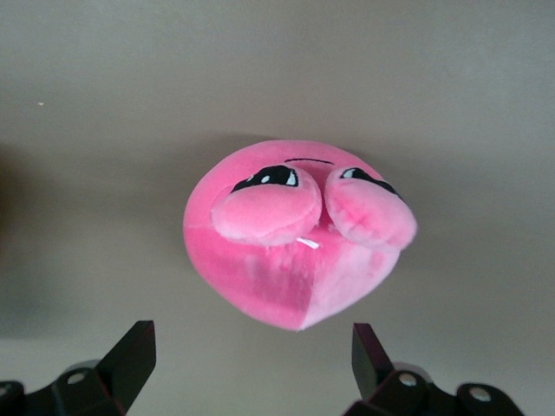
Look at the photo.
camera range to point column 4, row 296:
39.1 cm
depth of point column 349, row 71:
30.3 cm
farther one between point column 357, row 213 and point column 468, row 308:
Point column 468, row 308
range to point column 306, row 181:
18.5 cm
